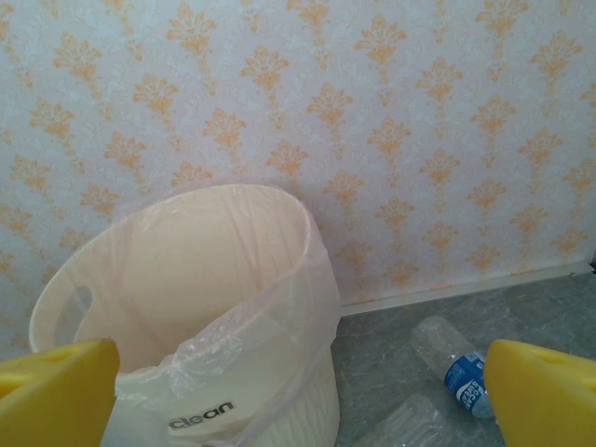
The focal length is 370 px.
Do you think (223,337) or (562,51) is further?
(562,51)

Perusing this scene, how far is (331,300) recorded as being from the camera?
0.28 metres

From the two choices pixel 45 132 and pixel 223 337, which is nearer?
pixel 223 337

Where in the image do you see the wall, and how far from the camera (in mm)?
(391, 112), 483 mm

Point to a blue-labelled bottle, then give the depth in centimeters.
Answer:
[455,361], 45.1 centimeters

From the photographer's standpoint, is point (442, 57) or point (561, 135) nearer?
point (442, 57)

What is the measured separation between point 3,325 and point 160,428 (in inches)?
24.55

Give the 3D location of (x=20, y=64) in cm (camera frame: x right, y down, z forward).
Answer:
(-33.8, -18.7, 43.2)

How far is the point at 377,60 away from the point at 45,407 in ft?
1.53

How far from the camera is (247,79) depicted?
453 mm

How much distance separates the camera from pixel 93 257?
1.300 feet

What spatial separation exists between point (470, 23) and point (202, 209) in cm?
39.5

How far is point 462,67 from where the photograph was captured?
45.5cm

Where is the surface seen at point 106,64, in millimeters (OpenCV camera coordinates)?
(-236, -189, 437)

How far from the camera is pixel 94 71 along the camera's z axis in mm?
440

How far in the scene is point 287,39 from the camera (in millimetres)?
430

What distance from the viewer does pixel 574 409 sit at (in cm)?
6.5

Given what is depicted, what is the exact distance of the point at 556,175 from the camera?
543 millimetres

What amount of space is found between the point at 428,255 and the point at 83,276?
0.50m
